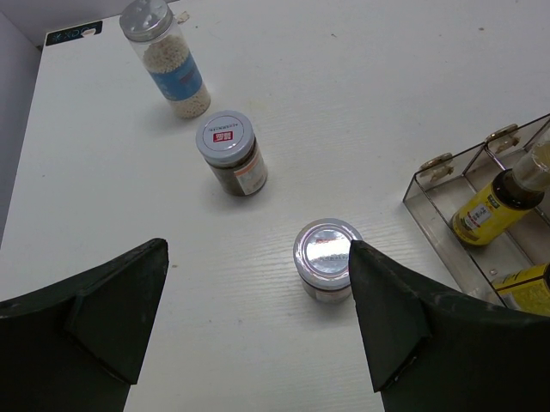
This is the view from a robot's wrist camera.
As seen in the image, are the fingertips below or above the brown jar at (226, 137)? In the image, the fingertips are below the brown jar at (226, 137).
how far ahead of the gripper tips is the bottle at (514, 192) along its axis Approx. 9.2 centimetres.
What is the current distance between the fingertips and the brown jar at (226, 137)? Close to 22.2 centimetres.
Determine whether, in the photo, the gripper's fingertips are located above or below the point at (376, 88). In the photo, the gripper's fingertips are below the point at (376, 88).
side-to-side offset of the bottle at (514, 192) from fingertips Roughly 19.4 centimetres to the right for the bottle at (514, 192).
